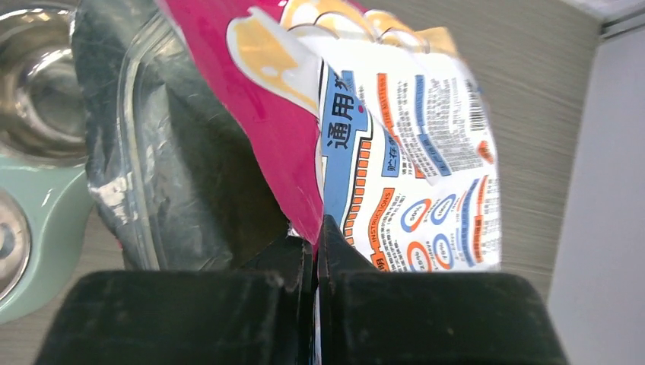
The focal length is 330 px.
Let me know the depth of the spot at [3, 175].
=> Around 259 mm.
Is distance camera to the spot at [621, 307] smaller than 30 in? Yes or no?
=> Yes.
